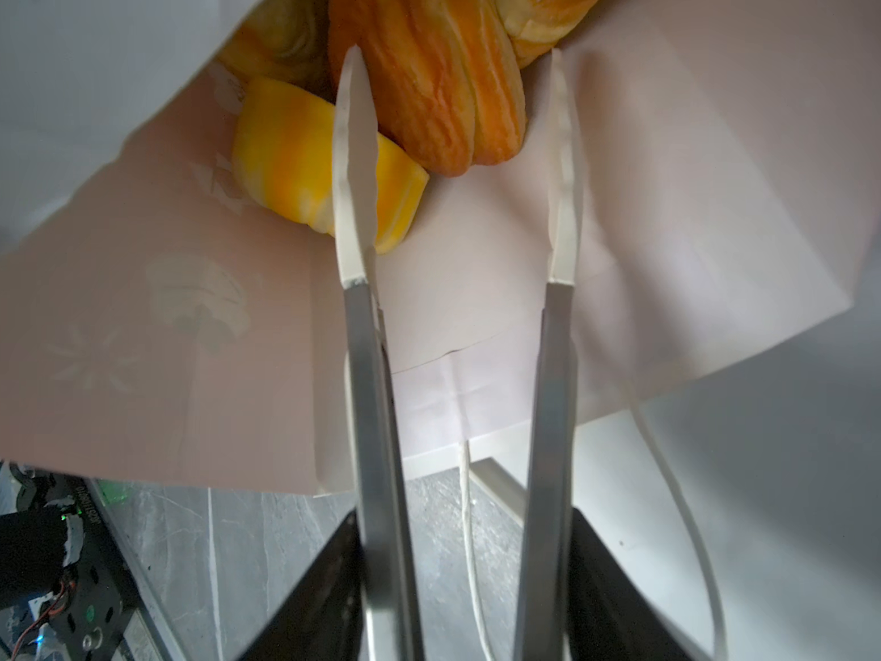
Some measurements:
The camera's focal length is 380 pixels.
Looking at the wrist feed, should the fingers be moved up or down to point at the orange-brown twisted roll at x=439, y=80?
up
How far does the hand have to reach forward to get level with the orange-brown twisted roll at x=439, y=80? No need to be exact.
roughly 9 centimetres
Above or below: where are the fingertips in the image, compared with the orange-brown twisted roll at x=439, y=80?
below
